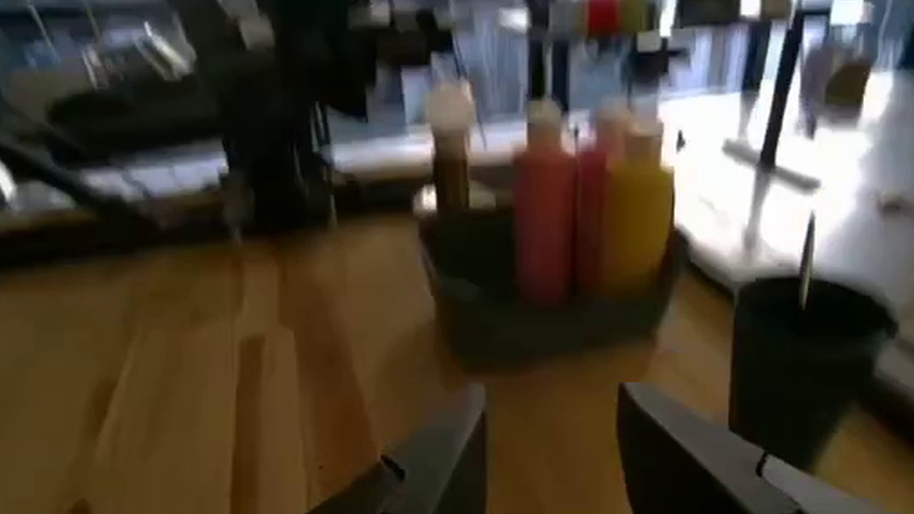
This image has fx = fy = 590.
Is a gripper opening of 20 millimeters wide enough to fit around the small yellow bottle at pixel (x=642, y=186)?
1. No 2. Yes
1
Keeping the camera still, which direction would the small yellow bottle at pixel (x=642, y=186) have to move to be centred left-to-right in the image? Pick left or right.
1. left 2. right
1
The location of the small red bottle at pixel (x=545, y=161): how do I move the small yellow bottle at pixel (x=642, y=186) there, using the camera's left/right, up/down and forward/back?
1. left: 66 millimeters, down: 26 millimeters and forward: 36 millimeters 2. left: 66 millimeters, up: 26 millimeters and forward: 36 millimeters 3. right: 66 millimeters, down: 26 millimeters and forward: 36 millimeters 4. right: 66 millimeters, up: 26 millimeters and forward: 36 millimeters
2
